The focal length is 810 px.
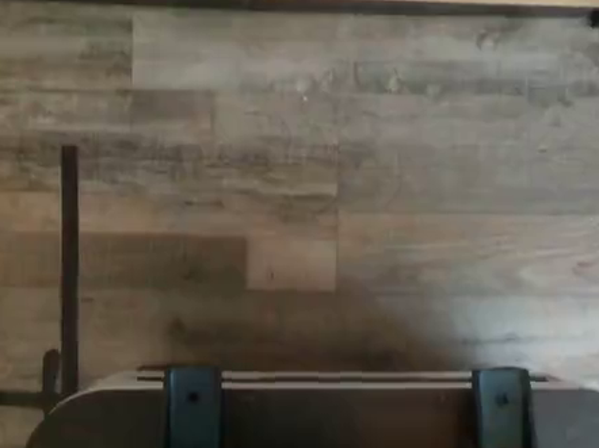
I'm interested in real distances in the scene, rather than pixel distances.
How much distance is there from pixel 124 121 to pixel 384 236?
338 millimetres

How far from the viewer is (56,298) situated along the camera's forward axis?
971mm

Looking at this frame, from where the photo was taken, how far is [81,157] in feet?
3.206

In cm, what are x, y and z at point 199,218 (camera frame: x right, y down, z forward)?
(-11.8, -0.6, 97.3)

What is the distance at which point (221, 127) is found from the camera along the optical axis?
97.7cm

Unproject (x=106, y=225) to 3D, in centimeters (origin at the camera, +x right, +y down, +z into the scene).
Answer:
(-22.7, 0.2, 97.4)

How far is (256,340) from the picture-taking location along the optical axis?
965mm

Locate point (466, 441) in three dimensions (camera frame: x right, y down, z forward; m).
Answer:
(0.131, 0.171, 0.637)

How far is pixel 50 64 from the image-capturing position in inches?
38.67

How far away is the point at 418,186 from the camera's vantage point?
97.1 cm

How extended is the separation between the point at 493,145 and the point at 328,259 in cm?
24.1

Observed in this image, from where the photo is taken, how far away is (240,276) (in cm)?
96.9

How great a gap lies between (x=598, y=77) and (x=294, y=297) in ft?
1.477

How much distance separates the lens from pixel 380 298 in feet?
3.165

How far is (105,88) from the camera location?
3.216 feet

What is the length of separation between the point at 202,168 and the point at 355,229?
196 millimetres

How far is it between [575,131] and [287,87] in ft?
1.146

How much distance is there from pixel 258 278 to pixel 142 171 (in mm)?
186
